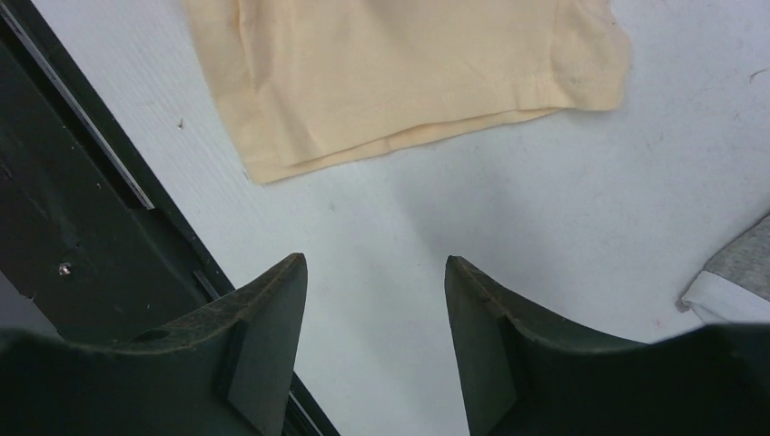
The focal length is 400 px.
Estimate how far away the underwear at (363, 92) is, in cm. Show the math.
Real span ≈ 22.5 cm
Edges: (211, 92), (623, 92)
Apparent span = 623 - 211 = 412 px
Distance from the camera = focal length * real span / apparent span = 400 * 22.5 / 412 = 21.8 cm
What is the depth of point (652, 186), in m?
0.207
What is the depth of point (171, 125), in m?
0.243
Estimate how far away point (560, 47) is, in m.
0.195
